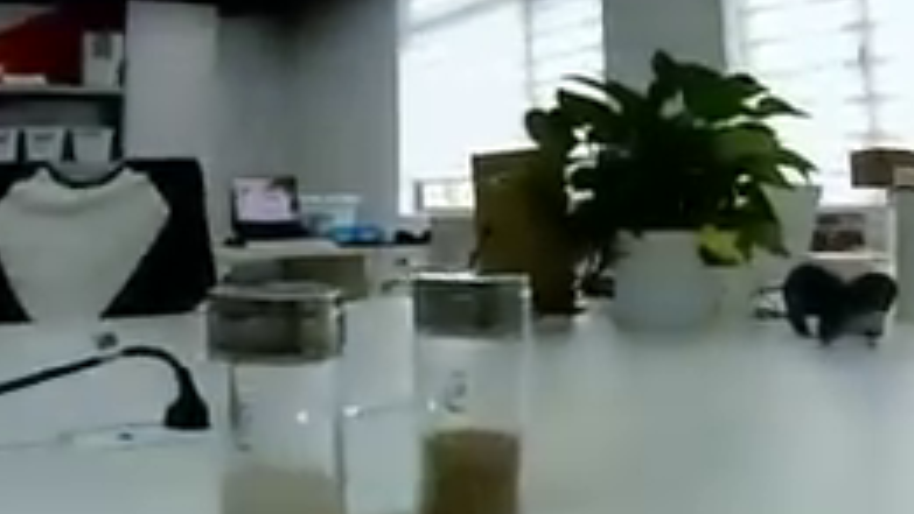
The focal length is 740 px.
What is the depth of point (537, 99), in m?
3.445
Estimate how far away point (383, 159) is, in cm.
465.1
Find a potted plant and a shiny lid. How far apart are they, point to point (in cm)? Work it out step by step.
Potted plant: at (674, 166), depth ≈ 87.2 cm
Shiny lid: at (260, 323), depth ≈ 26.1 cm
Gap in the image plane ≈ 44.1 cm
Depth gap = 87.2 - 26.1 = 61.1 cm
Total distance = sqrt(gap in the image plane^2 + depth gap^2) = sqrt(44.1^2 + 61.1^2) = 75.4 cm
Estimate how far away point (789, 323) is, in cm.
89.7
